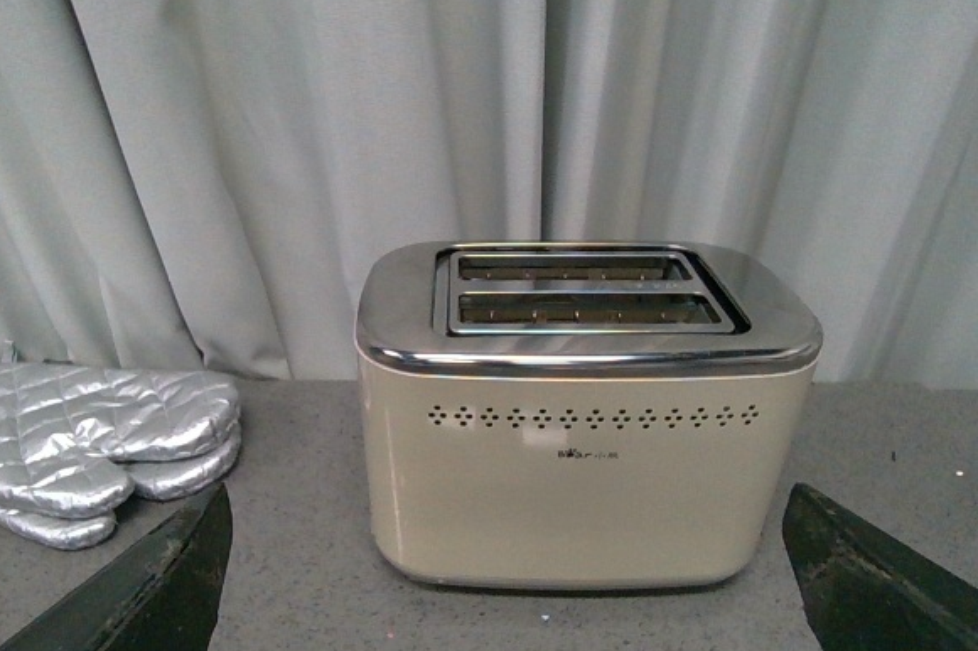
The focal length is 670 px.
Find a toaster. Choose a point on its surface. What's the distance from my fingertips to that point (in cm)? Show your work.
Where the fingertips would meet: pixel (492, 501), depth ~ 10.0 cm
Toaster: pixel (589, 420), depth ~ 34.0 cm
Forward = object depth - fingertip depth = 34.0 - 10.0 = 24.0 cm
Right of the fingertips ~ 6.8 cm
Down from the fingertips ~ 1.3 cm
Distance = sqrt(forward**2 + right**2 + down**2) = sqrt(24.0**2 + 6.8**2 + 1.3**2) = 25.0 cm
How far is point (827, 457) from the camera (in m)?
0.54
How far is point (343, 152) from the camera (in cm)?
51.1
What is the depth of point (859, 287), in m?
0.57
